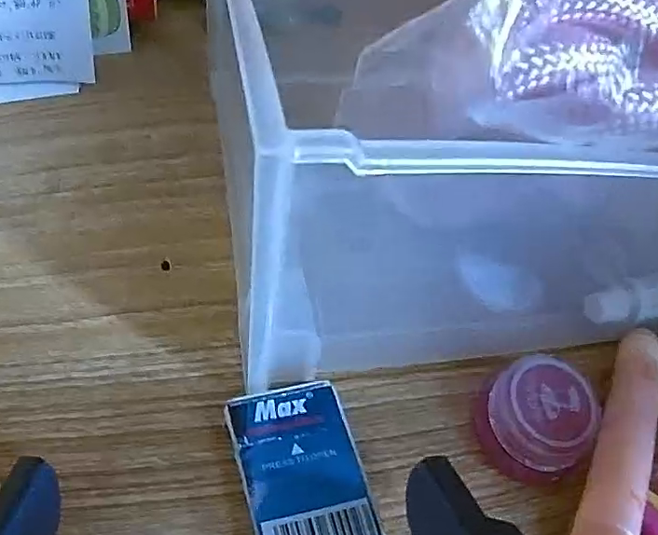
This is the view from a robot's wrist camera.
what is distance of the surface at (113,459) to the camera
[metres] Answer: Estimated at 0.123 metres.
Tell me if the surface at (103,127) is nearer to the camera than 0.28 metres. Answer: yes
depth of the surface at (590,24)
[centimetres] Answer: It's 8.4 centimetres away.
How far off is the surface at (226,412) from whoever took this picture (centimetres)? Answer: Maybe 13.1 centimetres.
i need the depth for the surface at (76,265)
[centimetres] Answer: Estimated at 16.0 centimetres.
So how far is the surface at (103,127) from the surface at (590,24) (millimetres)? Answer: About 180 millimetres apart.
